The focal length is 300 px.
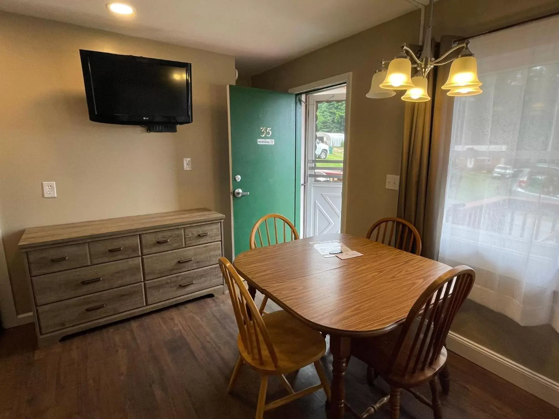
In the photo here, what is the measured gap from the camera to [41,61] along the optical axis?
2.29 meters

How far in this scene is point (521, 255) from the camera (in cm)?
169

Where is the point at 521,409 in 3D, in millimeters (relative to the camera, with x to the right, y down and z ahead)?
(1331, 1103, 1646)

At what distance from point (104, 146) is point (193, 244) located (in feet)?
3.76

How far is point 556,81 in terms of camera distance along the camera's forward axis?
59.2 inches

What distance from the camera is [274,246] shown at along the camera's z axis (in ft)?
6.75

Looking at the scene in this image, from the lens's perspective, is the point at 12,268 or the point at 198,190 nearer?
the point at 12,268

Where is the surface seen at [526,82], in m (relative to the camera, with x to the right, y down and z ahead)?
(1.32, -0.68, 1.60)

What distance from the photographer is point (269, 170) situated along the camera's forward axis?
3.36 m

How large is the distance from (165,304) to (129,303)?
0.30 m

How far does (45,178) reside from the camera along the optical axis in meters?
2.39

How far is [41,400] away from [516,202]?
292cm

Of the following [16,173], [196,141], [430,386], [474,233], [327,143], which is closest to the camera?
[430,386]

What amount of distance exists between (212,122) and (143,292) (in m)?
1.79

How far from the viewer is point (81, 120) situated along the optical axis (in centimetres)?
247

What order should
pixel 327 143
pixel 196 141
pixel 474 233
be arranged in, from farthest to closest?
pixel 327 143 > pixel 196 141 > pixel 474 233

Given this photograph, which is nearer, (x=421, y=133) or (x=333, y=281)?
(x=333, y=281)

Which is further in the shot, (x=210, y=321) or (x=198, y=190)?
(x=198, y=190)

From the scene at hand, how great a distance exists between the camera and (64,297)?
85.7 inches

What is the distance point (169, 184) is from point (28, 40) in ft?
4.83

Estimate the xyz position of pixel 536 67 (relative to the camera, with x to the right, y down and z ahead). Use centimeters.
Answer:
(134, -74, 156)

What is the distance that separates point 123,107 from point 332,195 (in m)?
2.54

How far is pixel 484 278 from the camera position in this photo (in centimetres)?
188
